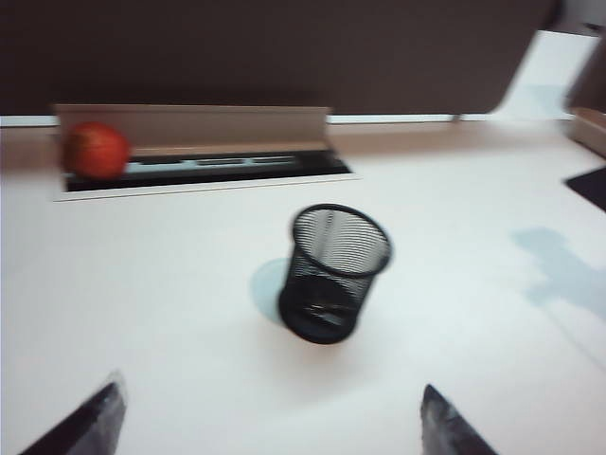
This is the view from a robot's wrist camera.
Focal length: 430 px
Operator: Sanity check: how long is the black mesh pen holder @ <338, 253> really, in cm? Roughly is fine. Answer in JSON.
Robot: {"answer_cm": 13}
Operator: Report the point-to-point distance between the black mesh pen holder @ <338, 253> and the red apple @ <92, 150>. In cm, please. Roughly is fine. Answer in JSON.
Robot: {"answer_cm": 30}
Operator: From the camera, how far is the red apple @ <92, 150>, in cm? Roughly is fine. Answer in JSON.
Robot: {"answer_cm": 48}
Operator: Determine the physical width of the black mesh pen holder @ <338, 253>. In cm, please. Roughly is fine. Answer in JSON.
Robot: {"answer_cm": 7}
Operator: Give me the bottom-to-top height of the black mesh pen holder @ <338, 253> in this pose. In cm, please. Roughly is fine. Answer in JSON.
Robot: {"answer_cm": 10}
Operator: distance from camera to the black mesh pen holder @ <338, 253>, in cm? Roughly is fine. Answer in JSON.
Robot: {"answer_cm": 42}
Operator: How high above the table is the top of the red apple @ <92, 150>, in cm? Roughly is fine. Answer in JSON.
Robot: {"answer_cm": 5}
